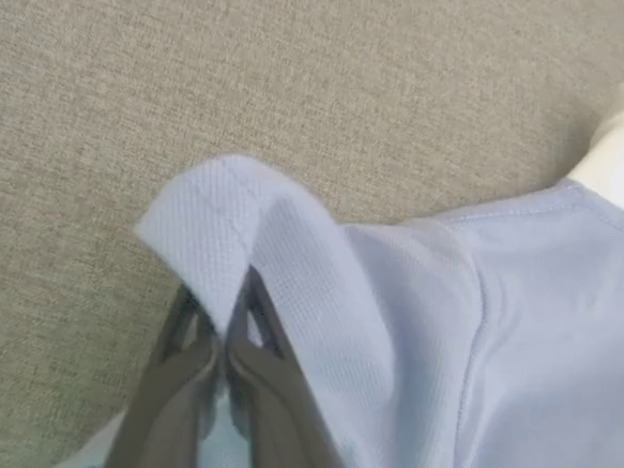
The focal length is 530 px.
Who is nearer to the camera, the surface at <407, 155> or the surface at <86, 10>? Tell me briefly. The surface at <86, 10> is in front.
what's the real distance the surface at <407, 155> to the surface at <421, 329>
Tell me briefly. Approximately 69 mm.
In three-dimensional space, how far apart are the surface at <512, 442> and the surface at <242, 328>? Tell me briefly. Just about 114 mm.
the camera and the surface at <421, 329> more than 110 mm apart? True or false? true
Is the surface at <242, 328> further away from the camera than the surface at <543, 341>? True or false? false
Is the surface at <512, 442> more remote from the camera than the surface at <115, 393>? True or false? true
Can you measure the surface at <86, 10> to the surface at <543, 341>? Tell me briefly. That's roughly 180 mm.
